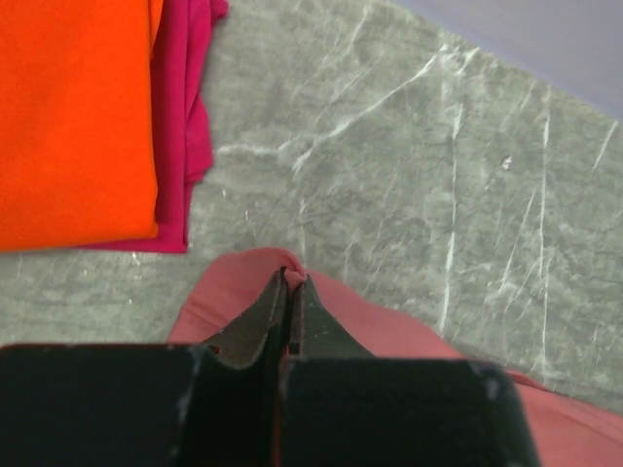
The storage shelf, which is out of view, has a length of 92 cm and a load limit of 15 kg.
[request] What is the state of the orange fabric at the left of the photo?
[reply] The orange fabric is folded and lying flat.
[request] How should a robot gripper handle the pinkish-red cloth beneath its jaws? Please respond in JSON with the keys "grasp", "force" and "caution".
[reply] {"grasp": "pinch a raised fold of the fabric between the jaws", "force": "gentle but firm enough to prevent slipping", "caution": "lift slowly and avoid scraping the jaws against the surface below"}
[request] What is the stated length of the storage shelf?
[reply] 92 cm
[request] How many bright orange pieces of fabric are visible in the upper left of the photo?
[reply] There is one bright orange piece of fabric visible.
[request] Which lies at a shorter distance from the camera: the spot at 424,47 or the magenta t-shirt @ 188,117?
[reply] The magenta t-shirt @ 188,117.
